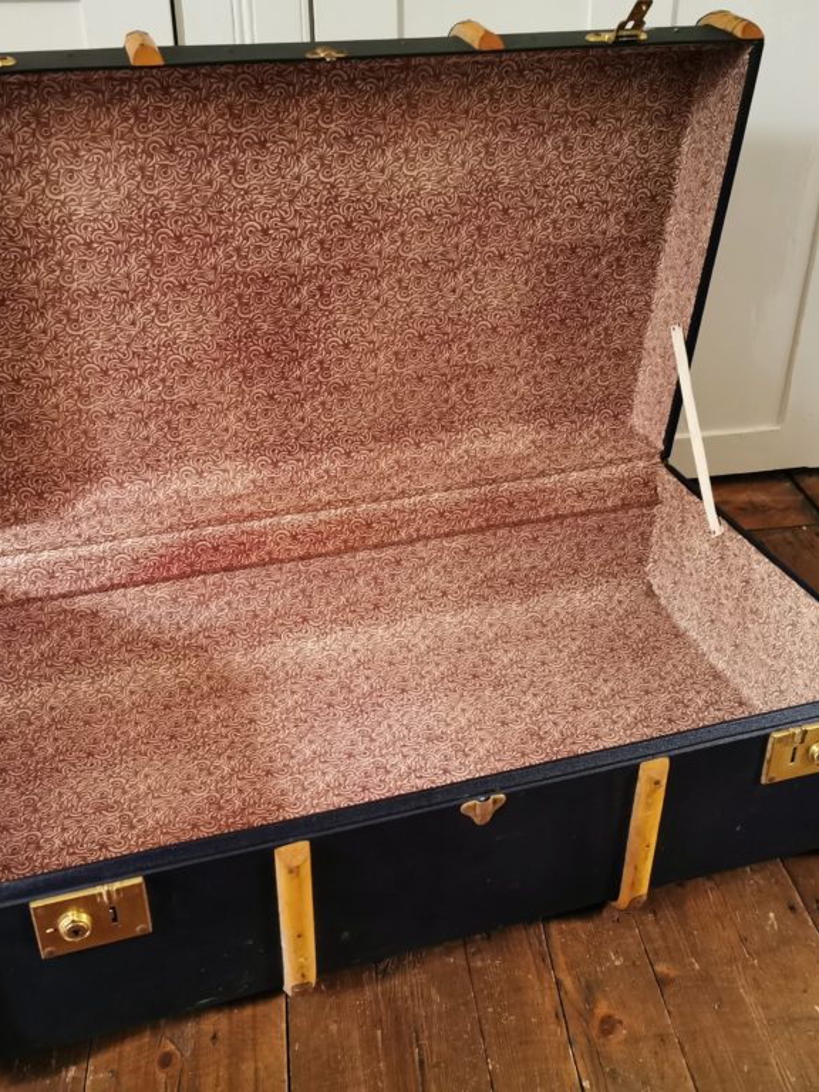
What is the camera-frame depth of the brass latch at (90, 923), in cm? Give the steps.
Edges: (34, 932), (149, 904)
Physical size parallel to the image plane ~ 8.9 cm
Apparent size = sqrt((149 - 34)**2 + (932 - 904)**2) = 118 px
Focal length ~ 1130 px
Distance from the camera = focal length * physical size / apparent size = 1130 * 8.9 / 118 = 85.2 cm
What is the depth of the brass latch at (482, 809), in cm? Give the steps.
Edges: (460, 813), (506, 799)
Physical size parallel to the image plane ~ 4.0 cm
Apparent size = sqrt((506 - 460)**2 + (813 - 799)**2) = 48 px
Distance from the camera = focal length * physical size / apparent size = 1130 * 4.0 / 48 = 94.2 cm
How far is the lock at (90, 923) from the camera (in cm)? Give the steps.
Edges: (34, 932), (149, 904)
Physical size parallel to the image plane ~ 8.9 cm
Apparent size = sqrt((149 - 34)**2 + (932 - 904)**2) = 118 px
Distance from the camera = focal length * physical size / apparent size = 1130 * 8.9 / 118 = 85.2 cm
